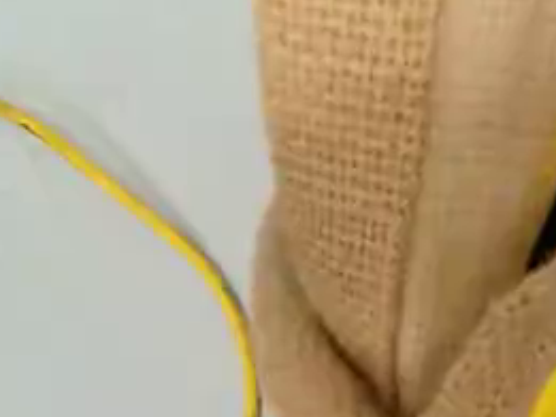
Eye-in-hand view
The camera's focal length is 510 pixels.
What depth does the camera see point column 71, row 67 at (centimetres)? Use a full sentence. The camera sees point column 71, row 67 at a depth of 40.1 centimetres.
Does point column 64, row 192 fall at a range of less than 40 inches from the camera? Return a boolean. true
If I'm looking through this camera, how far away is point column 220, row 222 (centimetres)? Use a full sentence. The distance between the lens and point column 220, row 222 is 38.5 centimetres.
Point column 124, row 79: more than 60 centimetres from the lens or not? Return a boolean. false
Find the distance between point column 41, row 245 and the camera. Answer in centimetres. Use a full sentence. From the lens, point column 41, row 245 is about 44.5 centimetres away.
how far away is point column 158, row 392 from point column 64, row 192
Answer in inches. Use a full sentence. Point column 64, row 192 and point column 158, row 392 sit about 6.5 inches from each other.
